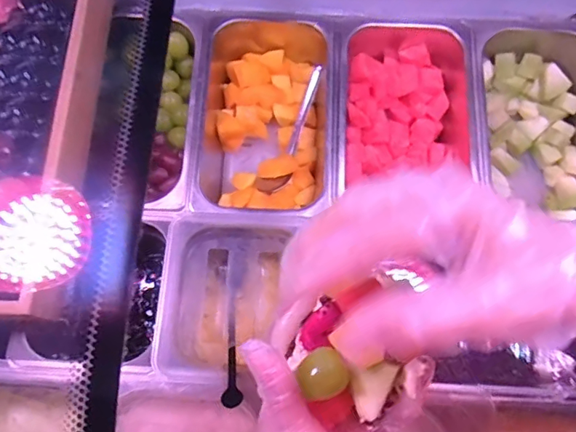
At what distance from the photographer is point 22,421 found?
1.788ft

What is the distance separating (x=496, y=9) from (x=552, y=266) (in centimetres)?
50.7

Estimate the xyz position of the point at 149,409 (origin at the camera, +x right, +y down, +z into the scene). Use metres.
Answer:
(-0.138, 0.193, 0.491)

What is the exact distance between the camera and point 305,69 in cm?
64.2

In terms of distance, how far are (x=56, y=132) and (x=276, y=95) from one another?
0.262m

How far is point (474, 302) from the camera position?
0.214 metres

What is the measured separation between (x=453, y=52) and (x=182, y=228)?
1.298 feet

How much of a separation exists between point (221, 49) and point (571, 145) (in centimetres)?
45.5

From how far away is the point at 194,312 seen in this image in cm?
51.4

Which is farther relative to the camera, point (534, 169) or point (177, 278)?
point (534, 169)

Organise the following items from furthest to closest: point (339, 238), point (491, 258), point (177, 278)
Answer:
point (177, 278) → point (339, 238) → point (491, 258)

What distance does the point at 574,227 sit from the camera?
240 mm

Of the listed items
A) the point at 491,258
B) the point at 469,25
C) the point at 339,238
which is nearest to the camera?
the point at 491,258

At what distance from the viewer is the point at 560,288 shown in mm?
216

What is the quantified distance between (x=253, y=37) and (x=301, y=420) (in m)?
0.496

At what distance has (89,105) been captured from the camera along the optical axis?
1.771 ft

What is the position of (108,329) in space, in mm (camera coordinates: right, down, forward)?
(-130, 82, 358)

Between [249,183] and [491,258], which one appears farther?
[249,183]

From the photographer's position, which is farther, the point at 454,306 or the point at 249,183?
the point at 249,183

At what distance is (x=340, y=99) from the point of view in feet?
1.886

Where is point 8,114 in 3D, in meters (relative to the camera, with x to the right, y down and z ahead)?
(-0.301, -0.109, 0.532)

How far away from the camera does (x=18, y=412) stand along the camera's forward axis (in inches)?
21.49

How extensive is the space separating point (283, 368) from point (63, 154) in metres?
0.346
